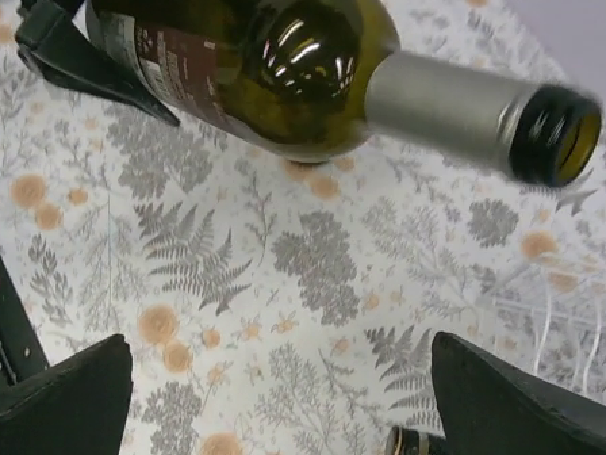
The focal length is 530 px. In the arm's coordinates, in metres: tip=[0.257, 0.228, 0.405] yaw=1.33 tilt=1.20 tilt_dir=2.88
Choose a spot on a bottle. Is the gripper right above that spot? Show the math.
Bottle: at (284, 56)
Where the gripper would land: (267, 430)
Gap right in the image ≈ 0.003 m
Gap up in the image ≈ 0.108 m
Image right, in the arm's axes = (cos(yaw), sin(yaw)) = (cos(1.33), sin(1.33)) = (0.238, 0.971)
Image up, in the arm's axes = (-sin(yaw), cos(yaw)) = (-0.971, 0.238)
Move = gap right · image right + gap up · image up = 0.003 · (0.238, 0.971) + 0.108 · (-0.971, 0.238) = (-0.104, 0.029) m
Goal = tip + move = (0.257, 0.228) + (-0.104, 0.029) = (0.153, 0.257) m
Distance to move = √((-0.104)² + 0.029²) = 0.108 m
Lined up (within 0.02 m)? 0.108 ≥ 0.02, so no
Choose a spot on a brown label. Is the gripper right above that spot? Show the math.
Brown label: at (176, 60)
Where the gripper would land: (267, 430)
Gap right in the image ≈ -0.044 m
Gap up in the image ≈ 0.141 m
Image right, in the arm's axes = (cos(yaw), sin(yaw)) = (cos(1.33), sin(1.33)) = (0.238, 0.971)
Image up, in the arm's axes = (-sin(yaw), cos(yaw)) = (-0.971, 0.238)
Move = gap right · image right + gap up · image up = -0.044 · (0.238, 0.971) + 0.141 · (-0.971, 0.238) = (-0.147, -0.009) m
Goal = tip + move = (0.257, 0.228) + (-0.147, -0.009) = (0.110, 0.219) m
Distance to move = √((-0.147)² + (-0.009)²) = 0.147 m
Lined up (within 0.02 m)? 0.147 ≥ 0.02, so no
